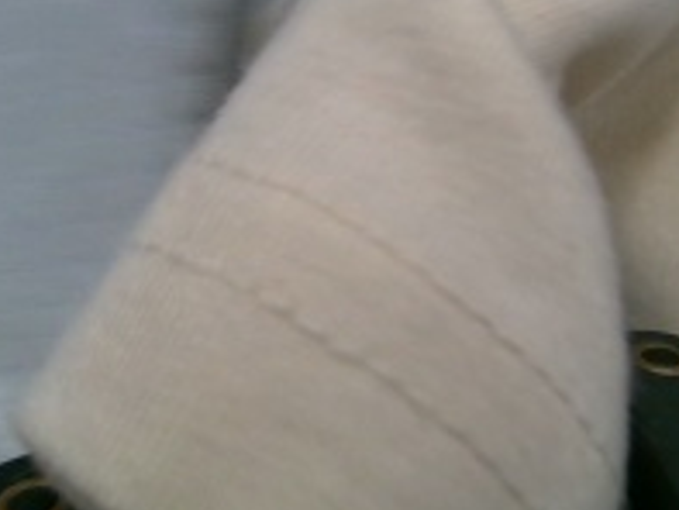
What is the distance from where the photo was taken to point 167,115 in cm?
19.0

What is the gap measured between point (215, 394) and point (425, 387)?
1.8cm

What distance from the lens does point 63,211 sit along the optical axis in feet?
0.555

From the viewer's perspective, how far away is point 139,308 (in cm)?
6.7

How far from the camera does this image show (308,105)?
0.230ft

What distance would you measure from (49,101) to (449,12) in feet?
0.466

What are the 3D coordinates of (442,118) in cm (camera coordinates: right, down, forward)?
(0.9, -1.2, 6.8)

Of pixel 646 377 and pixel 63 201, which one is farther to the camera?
pixel 63 201

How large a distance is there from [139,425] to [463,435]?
0.027m

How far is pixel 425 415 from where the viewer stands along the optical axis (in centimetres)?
6.1

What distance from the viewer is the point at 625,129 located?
0.296 feet

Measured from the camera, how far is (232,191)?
6.8 cm

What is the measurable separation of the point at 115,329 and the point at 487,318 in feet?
0.107

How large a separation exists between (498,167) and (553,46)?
0.74 inches

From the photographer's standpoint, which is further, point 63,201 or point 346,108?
point 63,201

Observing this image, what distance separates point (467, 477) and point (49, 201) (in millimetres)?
136

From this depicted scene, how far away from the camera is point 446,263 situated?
0.206 feet

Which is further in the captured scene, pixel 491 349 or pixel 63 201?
pixel 63 201

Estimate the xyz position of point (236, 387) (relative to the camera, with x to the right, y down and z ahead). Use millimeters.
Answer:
(-9, 11, 63)

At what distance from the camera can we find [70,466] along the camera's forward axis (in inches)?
2.57

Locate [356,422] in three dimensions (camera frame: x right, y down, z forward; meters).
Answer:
(0.001, 0.014, 0.061)
